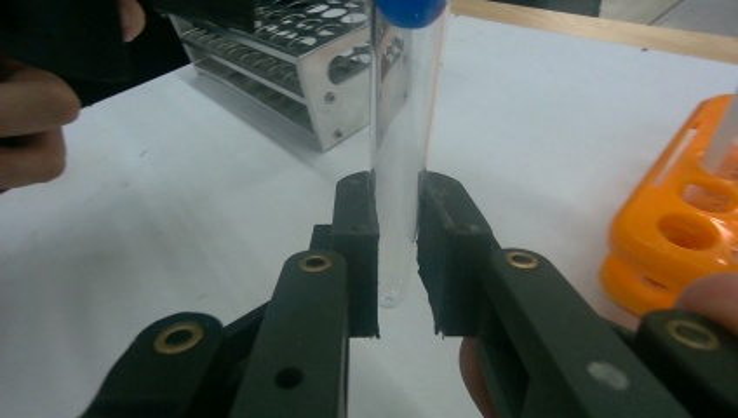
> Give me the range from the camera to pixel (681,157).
Looking through the camera, pixel (681,157) is about 16.3 centimeters away.
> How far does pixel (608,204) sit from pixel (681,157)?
The straight-line distance between pixel (681,157) and pixel (608,204) is 5.4 centimeters.
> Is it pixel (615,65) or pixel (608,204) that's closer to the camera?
Comparing how far pixel (615,65) and pixel (608,204) are from the camera, the nearer is pixel (608,204).
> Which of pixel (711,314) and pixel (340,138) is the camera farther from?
Ranking pixel (711,314) and pixel (340,138) by depth, the farther comes out as pixel (340,138).
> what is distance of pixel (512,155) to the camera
Pixel (512,155) sits 25.4 centimeters from the camera.
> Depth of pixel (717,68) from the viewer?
Pixel (717,68) has a depth from the camera of 28.8 centimeters.
